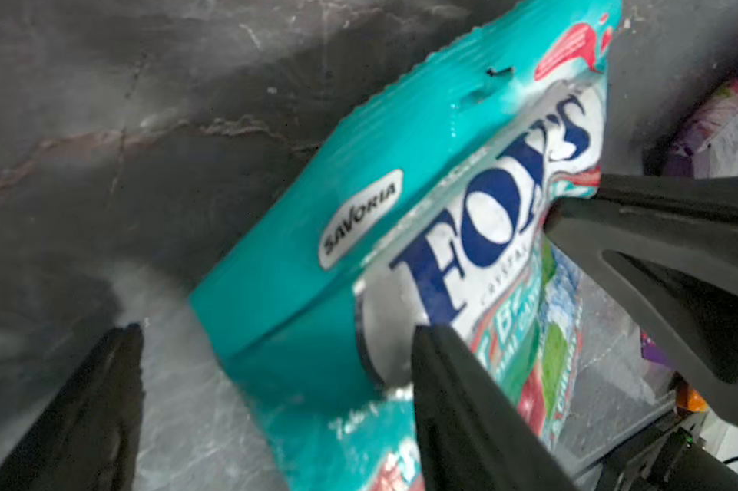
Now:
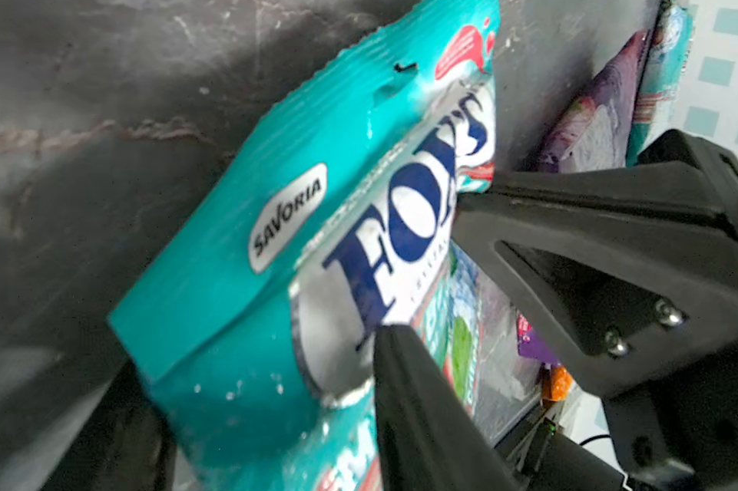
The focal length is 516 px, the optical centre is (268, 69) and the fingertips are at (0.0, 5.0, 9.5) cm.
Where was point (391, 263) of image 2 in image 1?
[462, 268]
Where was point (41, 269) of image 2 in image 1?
[130, 245]
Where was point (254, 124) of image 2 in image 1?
[329, 129]
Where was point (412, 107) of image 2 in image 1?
[505, 110]
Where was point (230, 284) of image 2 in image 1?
[299, 277]
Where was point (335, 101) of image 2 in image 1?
[418, 107]
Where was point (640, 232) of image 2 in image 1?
out of view
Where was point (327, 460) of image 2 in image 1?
[388, 446]
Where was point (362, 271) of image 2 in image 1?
[431, 274]
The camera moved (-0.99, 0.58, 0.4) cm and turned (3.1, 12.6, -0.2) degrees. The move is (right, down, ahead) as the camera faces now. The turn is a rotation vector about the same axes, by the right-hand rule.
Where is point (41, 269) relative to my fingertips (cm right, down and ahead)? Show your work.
Match in image 1: (130, 245)
Lens distortion: small
Corrected for the turn = (130, 245) rotated by (-3.1, -12.6, 0.2) degrees = (-7, 294)
Parallax in x = -7 - 41 = -48 px
Pixels from centre = -7 - 268 = -275 px
Depth = (focal length * move right - pixels from centre * move ahead) / parallax = (516 * (-0.99) - (-275) * 0.4) / (-48) = (-510.84 - (-110)) / (-48) = -400.84 / (-48) = 8.4 cm
Right of the camera ≈ -3.7 cm
Down from the camera ≈ 3.0 cm
From the fingertips = (right, down, depth) - fingertips = (-3.7, 3.0, 8.4) - (0.0, 5.0, 9.5) = (-3.7, -2.0, -1.1) cm
Would closing now pinch that exact spot? no
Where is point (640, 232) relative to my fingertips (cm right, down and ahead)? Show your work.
Match in image 1: out of view, so can't triangulate
Estimated depth ≈ 14.6 cm
Right of the camera ≈ 10.5 cm
Down from the camera ≈ 4.3 cm
From the fingertips = (right, down, depth) - fingertips = (10.5, 4.3, 14.6) - (0.0, 5.0, 9.5) = (10.5, -0.7, 5.1) cm
Would closing now pinch that exact spot? no
